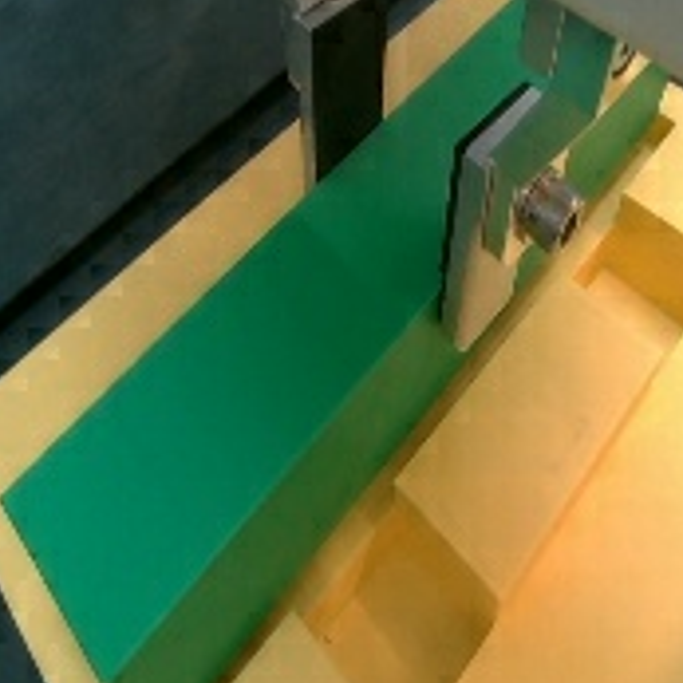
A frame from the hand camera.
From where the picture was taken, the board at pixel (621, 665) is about 0.134 m away.
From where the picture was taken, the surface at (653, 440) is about 0.158 m away.
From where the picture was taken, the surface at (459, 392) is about 0.171 m away.
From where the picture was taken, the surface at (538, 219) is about 0.106 m away.
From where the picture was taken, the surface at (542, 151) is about 0.105 m away.
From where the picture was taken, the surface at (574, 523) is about 0.150 m away.
